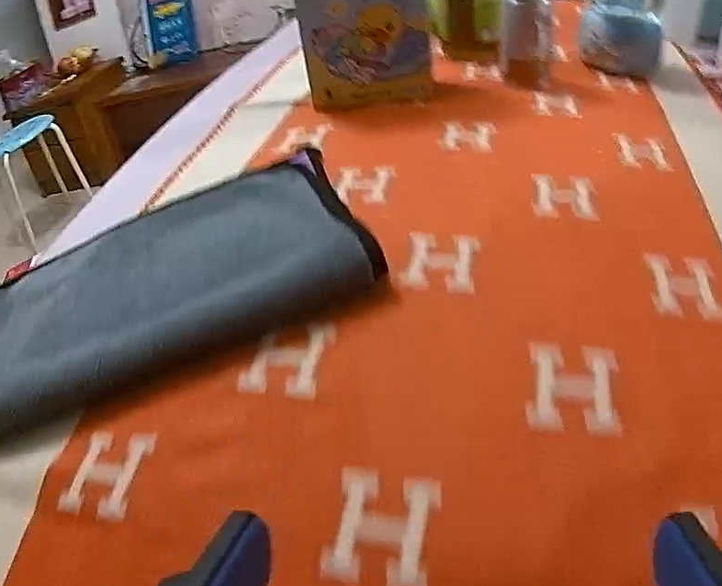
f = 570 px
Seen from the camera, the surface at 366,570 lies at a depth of 0.206 meters.
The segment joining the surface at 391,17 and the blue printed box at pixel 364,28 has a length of 0.028 meters.
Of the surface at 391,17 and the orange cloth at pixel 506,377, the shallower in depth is the orange cloth at pixel 506,377.
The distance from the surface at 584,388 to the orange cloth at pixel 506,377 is 0.039 meters.
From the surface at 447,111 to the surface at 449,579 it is 0.432 meters.
